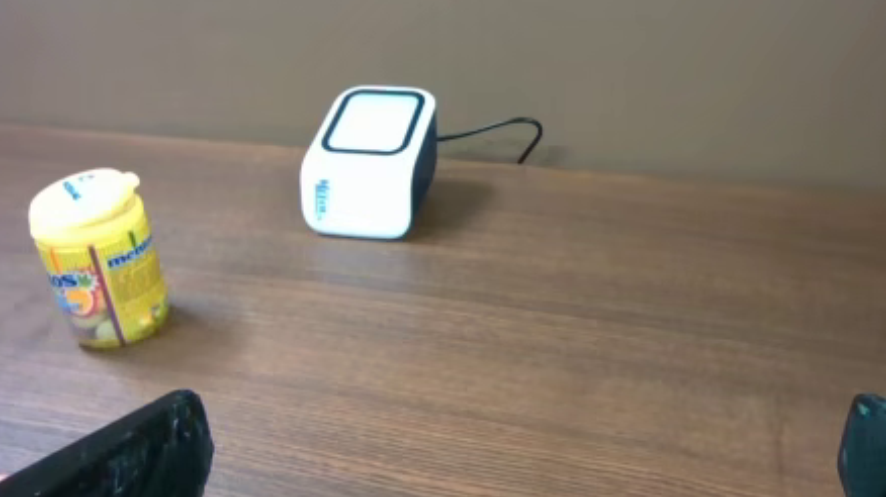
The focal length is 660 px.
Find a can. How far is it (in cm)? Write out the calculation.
Position in the image: (90, 223)
Endpoints: (76, 174), (120, 346)
Apparent span = √((120 - 76)² + (346 - 174)²) = 178 px
True span ≈ 10.7 cm
Distance = focal length · true span / apparent span = 660 · 10.7 / 178 = 39.7 cm
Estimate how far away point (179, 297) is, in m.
0.45
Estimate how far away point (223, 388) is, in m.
0.37
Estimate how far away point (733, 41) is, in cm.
58.1
